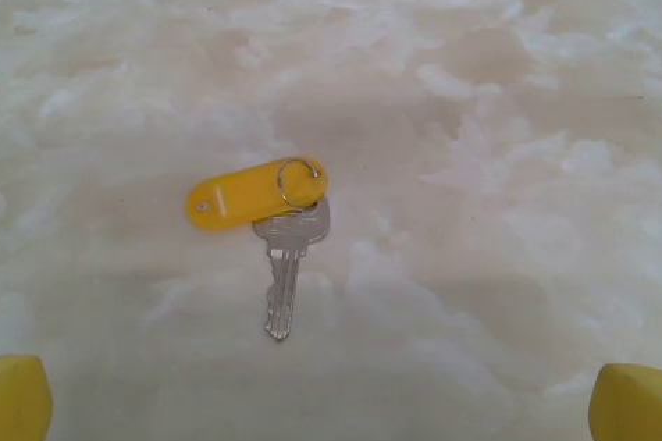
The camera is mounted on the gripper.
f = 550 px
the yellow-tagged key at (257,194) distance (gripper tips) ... 4 in
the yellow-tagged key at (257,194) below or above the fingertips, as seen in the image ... above
